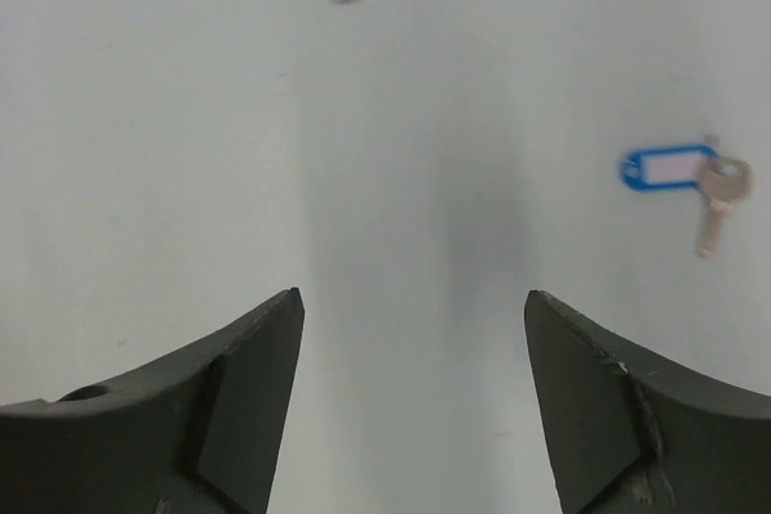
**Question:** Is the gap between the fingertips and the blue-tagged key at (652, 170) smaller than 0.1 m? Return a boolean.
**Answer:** False

